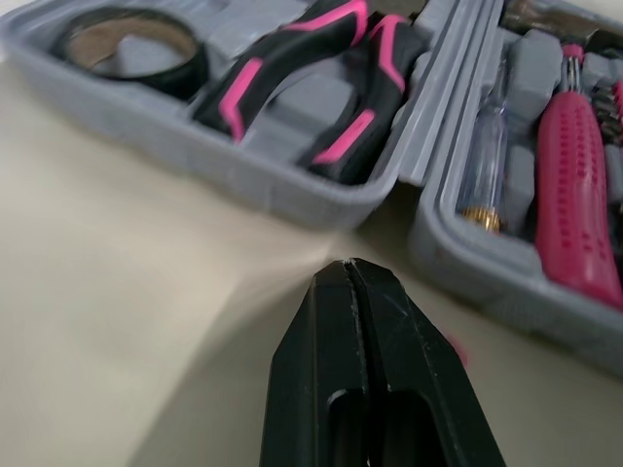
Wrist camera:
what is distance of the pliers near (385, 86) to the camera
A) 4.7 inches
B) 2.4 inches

A

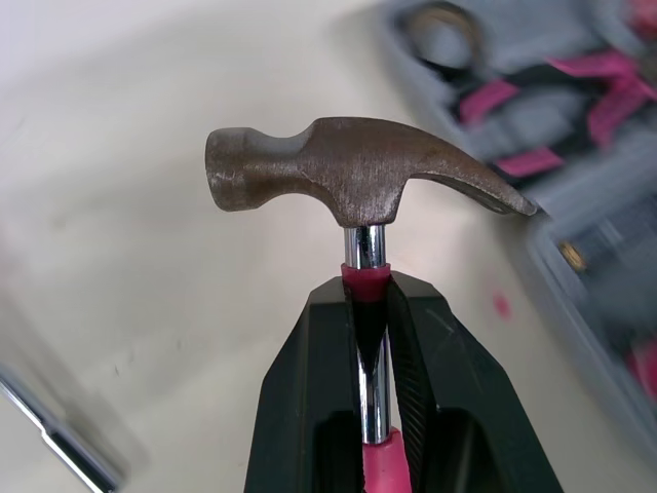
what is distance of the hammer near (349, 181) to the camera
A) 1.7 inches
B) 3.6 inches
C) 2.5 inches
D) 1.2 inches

B

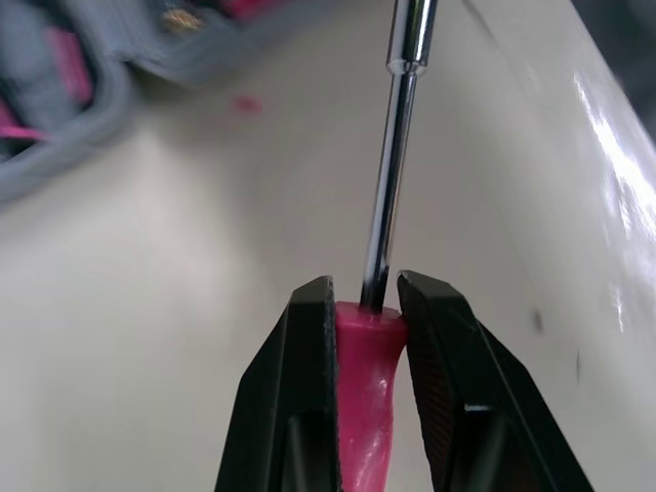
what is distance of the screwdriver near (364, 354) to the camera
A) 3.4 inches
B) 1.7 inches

A

